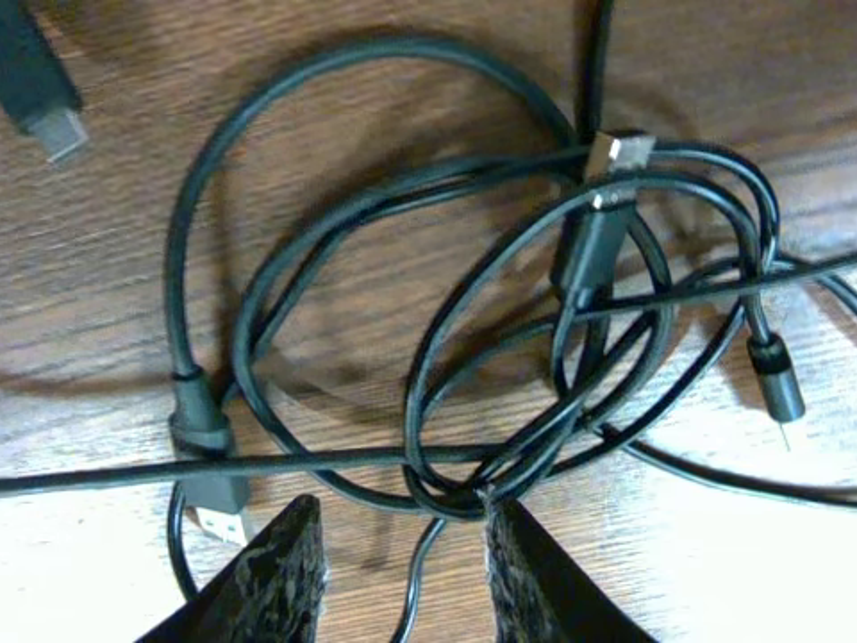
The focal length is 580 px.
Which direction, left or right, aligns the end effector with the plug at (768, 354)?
right
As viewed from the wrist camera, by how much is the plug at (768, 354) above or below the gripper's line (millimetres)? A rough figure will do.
6 millimeters up
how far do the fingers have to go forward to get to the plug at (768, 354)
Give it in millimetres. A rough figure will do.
about 48 millimeters
